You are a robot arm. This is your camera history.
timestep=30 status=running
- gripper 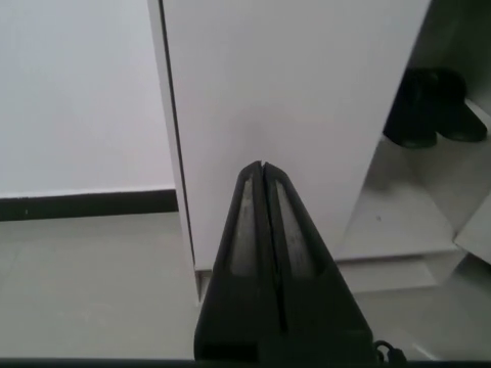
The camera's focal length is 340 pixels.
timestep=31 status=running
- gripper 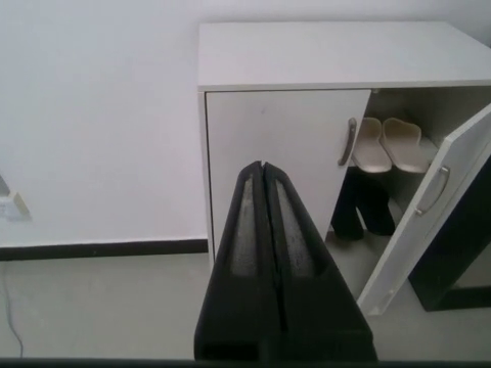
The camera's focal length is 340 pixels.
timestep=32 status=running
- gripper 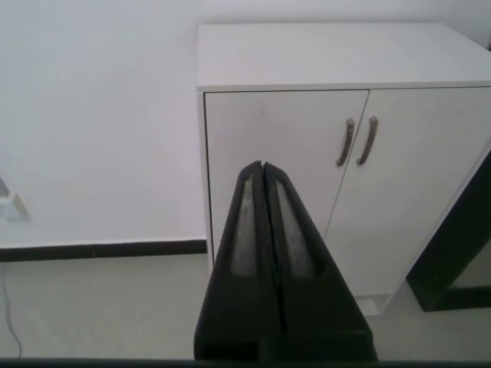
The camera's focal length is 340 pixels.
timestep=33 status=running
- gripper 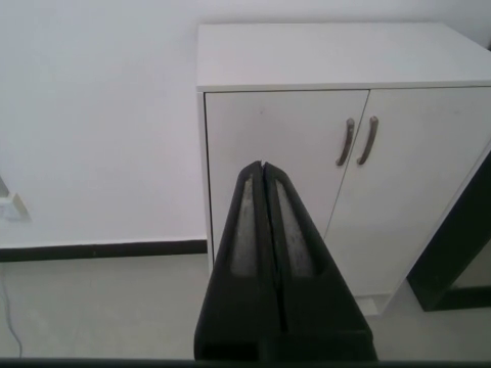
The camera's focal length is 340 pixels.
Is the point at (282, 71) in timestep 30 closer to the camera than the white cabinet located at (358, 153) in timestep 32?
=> Yep
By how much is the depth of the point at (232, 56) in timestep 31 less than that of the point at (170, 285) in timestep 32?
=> 58.9 cm
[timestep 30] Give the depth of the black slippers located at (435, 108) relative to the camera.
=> About 55.3 cm
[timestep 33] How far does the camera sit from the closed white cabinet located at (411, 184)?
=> About 67.4 cm
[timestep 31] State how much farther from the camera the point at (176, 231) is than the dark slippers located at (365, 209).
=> About 22.0 cm
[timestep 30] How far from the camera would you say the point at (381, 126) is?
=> About 40.8 cm
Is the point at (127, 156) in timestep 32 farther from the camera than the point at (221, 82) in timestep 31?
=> Yep
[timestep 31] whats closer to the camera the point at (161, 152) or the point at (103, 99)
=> The point at (103, 99)
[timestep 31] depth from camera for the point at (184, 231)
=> About 114.6 cm
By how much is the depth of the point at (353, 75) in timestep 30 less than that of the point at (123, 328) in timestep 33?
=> 67.5 cm
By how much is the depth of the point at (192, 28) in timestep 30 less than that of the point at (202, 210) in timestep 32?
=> 79.0 cm
